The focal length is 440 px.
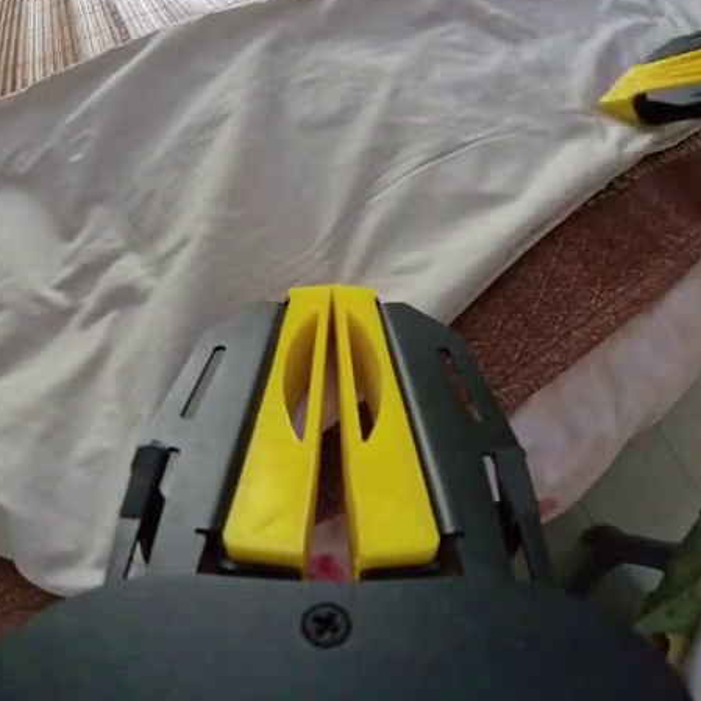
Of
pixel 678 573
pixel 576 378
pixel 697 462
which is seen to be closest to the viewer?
pixel 576 378

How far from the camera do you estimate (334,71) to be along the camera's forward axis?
36.7 centimetres

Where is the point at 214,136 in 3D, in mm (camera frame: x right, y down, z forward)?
(-111, -173, 320)

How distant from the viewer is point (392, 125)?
34.1 cm

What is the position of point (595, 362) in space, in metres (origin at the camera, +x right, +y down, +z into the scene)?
(0.168, 0.012, 0.279)

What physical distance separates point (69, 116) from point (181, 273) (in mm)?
232

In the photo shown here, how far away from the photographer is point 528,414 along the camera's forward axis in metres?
0.266

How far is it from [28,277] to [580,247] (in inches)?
16.10

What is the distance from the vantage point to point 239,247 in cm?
28.3

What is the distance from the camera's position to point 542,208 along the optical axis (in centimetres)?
30.1

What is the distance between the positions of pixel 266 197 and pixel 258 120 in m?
0.085

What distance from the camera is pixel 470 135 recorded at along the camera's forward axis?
0.338 m

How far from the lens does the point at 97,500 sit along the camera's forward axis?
0.211 m

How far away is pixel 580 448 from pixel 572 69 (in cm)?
40.1

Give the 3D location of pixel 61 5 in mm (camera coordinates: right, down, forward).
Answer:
(-506, -589, 511)

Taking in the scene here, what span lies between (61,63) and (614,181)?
0.672m

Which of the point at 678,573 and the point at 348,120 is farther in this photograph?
the point at 678,573

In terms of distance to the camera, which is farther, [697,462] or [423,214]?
[697,462]

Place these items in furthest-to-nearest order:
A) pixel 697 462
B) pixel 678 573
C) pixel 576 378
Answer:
1. pixel 697 462
2. pixel 678 573
3. pixel 576 378

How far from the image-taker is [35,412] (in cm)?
22.5

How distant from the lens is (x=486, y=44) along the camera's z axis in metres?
0.404

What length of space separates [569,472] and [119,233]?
0.379m

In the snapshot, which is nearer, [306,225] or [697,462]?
[306,225]
